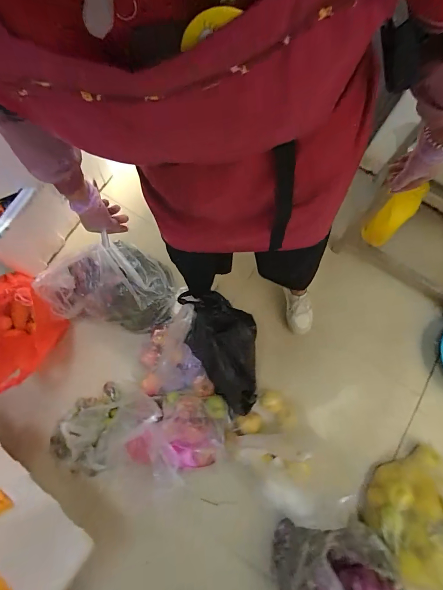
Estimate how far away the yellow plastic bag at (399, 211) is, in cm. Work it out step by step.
Edges: (427, 182), (367, 243)
Physical size ≈ 30.8 cm
Apparent size = √((427 − 367)² + (243 − 182)²) = 86 px
Focal length ≈ 310 px
Depth = focal length × physical size ÷ apparent size = 310 × 30.8 ÷ 86 = 111.0 cm
